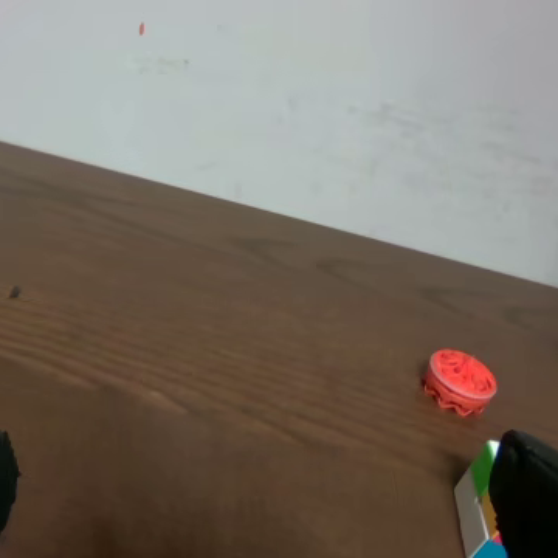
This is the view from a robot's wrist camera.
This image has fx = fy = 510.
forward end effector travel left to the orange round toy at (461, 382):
233 mm
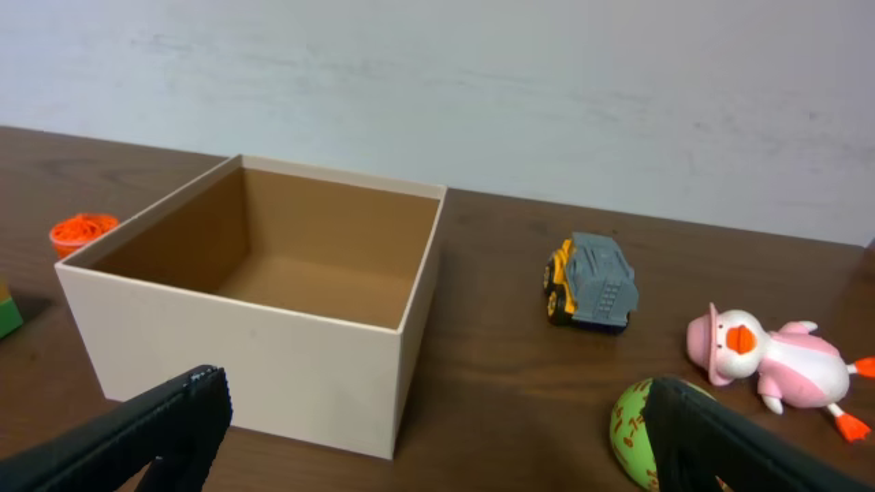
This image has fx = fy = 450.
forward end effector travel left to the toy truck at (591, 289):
225 mm
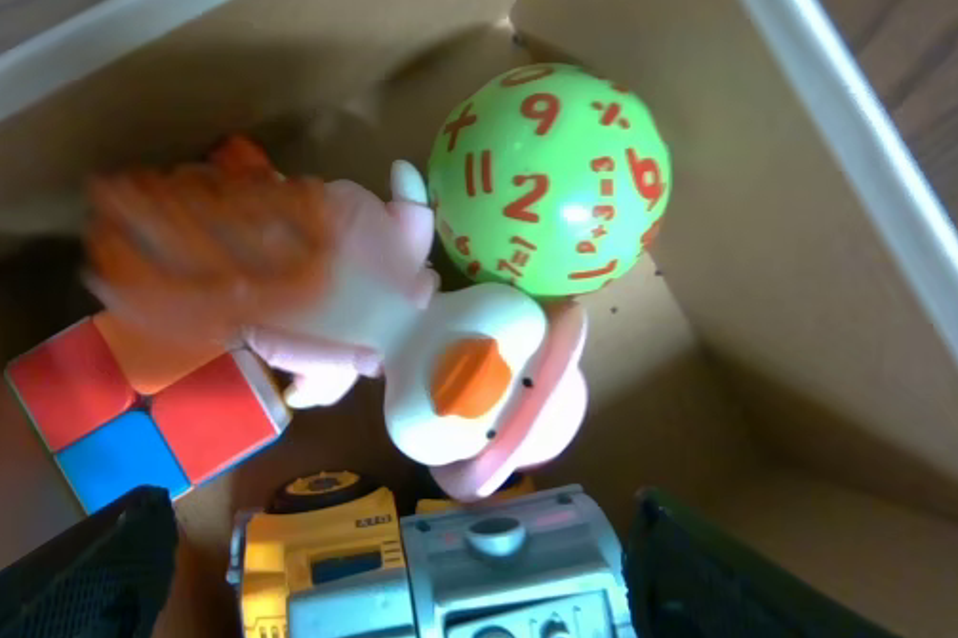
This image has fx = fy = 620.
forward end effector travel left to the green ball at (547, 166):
70 mm
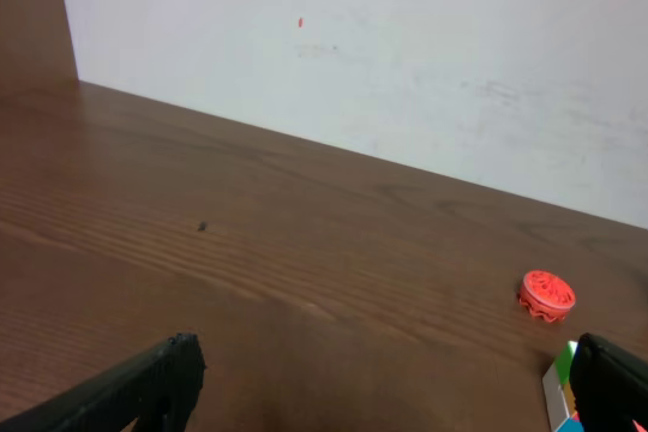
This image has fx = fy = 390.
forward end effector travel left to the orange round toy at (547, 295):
234 mm
